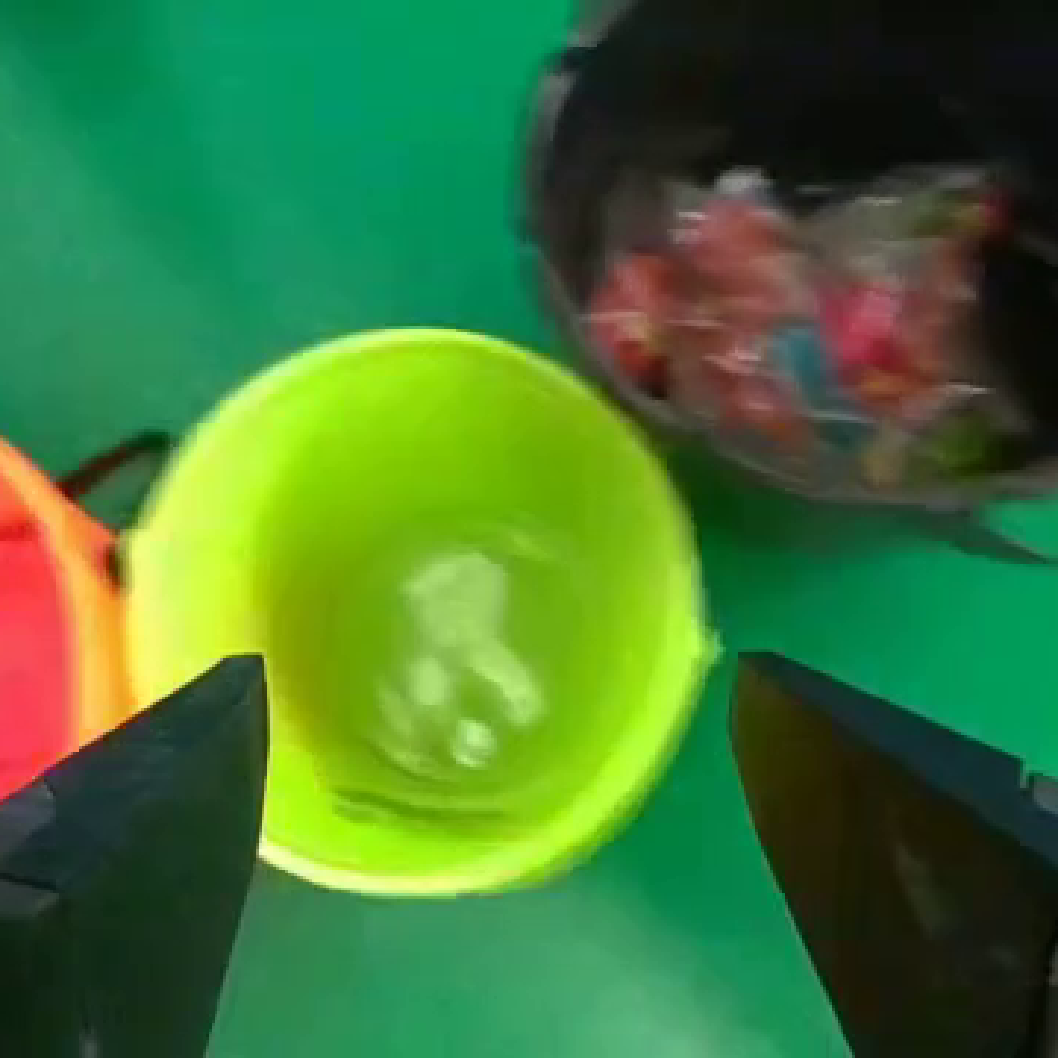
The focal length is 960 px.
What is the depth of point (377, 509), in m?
0.34
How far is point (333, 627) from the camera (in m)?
0.36
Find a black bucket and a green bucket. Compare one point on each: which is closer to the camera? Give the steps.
Black bucket: pixel (912, 239), depth ~ 30.8 cm
Green bucket: pixel (424, 615), depth ~ 35.9 cm
Depths: 30.8 < 35.9
Answer: black bucket
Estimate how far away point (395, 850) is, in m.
0.26
